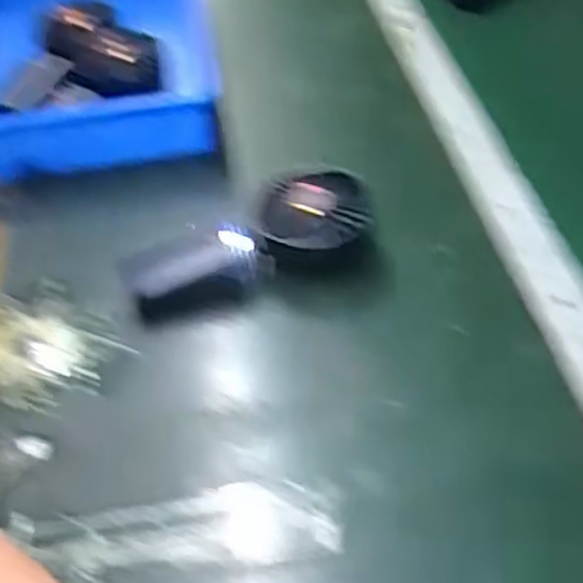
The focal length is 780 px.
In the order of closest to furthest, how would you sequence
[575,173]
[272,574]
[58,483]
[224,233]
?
[272,574], [58,483], [224,233], [575,173]

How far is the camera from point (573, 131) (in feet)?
3.67

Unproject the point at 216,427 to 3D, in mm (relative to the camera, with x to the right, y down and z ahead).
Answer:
(-47, 85, 491)

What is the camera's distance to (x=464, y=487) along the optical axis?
43.8 centimetres

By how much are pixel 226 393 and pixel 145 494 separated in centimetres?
8.9

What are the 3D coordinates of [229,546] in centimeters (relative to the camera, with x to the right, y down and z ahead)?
(-3.4, 14.0, 43.1)

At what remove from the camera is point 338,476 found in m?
0.46

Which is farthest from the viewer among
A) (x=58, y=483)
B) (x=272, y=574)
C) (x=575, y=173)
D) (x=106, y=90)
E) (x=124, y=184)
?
(x=575, y=173)

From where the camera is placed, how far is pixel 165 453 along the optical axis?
47.7 cm

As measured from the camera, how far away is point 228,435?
0.48 metres

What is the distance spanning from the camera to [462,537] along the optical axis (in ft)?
1.40

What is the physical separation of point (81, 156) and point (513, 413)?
437 millimetres

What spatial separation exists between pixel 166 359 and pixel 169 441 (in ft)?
0.24

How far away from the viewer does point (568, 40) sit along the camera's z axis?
0.99 metres

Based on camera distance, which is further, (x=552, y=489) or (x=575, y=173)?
(x=575, y=173)

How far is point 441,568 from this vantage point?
423 mm

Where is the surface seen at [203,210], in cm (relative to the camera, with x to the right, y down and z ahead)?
(-6.7, -6.2, 60.9)

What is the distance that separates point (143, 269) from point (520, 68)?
723mm

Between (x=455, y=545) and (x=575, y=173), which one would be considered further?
(x=575, y=173)

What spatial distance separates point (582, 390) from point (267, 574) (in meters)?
0.23

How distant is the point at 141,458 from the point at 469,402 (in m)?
0.20

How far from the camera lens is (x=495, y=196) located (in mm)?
634

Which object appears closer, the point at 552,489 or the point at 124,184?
the point at 552,489
